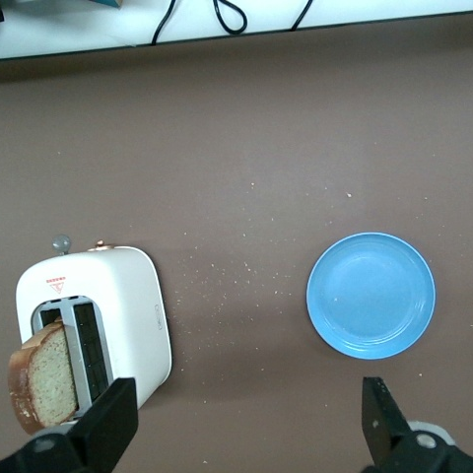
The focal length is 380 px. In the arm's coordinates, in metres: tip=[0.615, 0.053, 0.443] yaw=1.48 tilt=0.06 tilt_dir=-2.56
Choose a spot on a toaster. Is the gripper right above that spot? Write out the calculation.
Toaster: at (101, 290)
Spot straight below the gripper: (279, 267)
Offset right in the image ≈ -0.209 m
Offset up in the image ≈ -0.006 m
Image right, in the arm's axes = (cos(yaw), sin(yaw)) = (cos(1.48), sin(1.48)) = (0.091, 0.996)
Image up, in the arm's axes = (-sin(yaw), cos(yaw)) = (-0.996, 0.091)
Move = offset right × image right + offset up × image up = -0.209 × (0.091, 0.996) + (-0.006) × (-0.996, 0.091) = (-0.013, -0.209) m
Target = tip + move = (0.615, 0.053) + (-0.013, -0.209) = (0.602, -0.156) m
Length of the move = √((-0.013)² + (-0.209)²) = 0.209 m
Lined up (within 0.02 m)? 0.209 ≥ 0.02, so no
